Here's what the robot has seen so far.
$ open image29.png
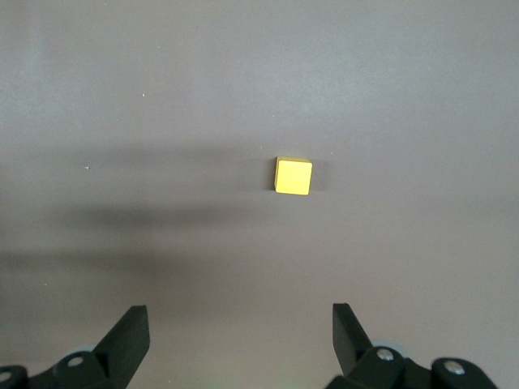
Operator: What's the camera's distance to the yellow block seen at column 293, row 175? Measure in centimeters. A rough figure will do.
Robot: ~48 centimeters
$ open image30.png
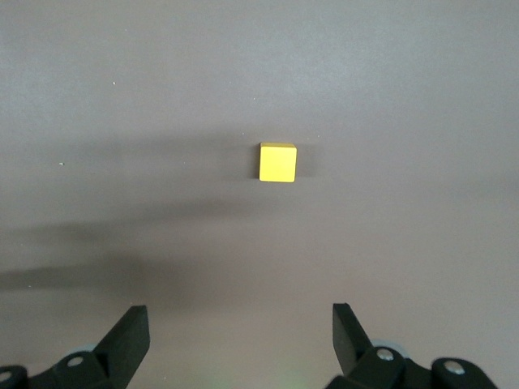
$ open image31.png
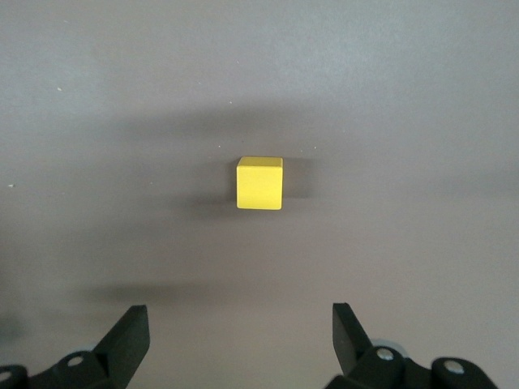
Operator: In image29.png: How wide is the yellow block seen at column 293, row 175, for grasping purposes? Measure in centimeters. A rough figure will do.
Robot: ~6 centimeters
